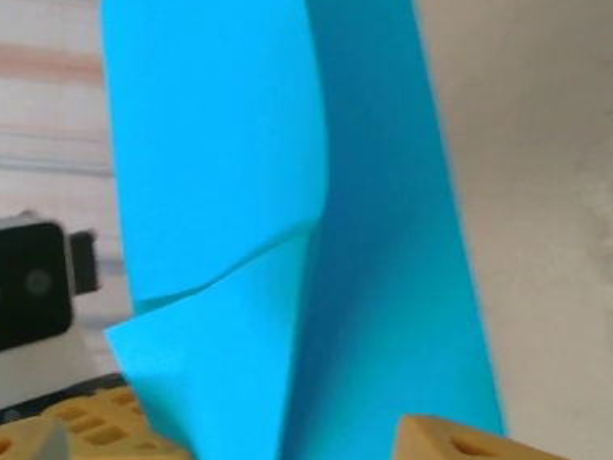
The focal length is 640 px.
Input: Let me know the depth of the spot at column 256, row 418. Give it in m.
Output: 0.138 m or so.
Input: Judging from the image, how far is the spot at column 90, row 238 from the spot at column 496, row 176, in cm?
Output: Close to 22.4 cm.
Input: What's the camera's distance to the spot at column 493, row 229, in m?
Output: That's 0.359 m.
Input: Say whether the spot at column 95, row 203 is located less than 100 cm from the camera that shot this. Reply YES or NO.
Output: YES
